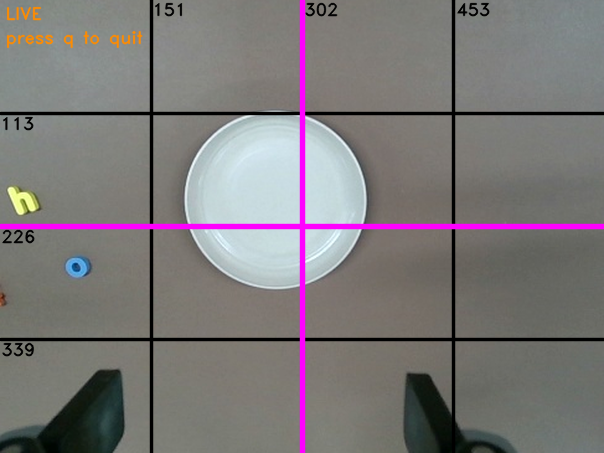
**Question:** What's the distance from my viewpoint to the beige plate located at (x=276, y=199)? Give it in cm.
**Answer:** Approximately 54.1 centimeters.

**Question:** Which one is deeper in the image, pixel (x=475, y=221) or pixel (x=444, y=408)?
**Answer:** Pixel (x=475, y=221).

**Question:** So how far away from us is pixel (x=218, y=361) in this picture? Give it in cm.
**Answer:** Approximately 59.8 centimeters.

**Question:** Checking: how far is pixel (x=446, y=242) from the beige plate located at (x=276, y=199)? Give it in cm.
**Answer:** Approximately 20.4 centimeters.

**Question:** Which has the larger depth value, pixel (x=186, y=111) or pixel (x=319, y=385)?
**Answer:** Pixel (x=319, y=385).

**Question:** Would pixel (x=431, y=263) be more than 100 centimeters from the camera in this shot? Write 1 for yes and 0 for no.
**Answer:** 0

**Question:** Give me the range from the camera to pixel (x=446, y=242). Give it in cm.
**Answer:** Approximately 55.8 centimeters.

